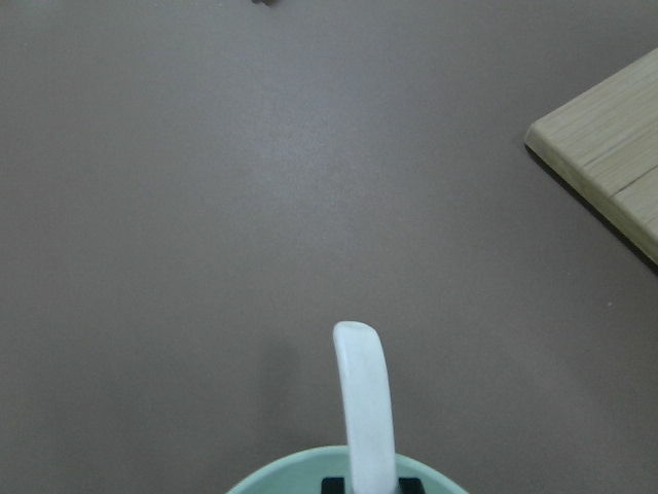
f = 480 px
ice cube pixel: No ice cube in this image.
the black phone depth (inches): Not in view.
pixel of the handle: 362,402
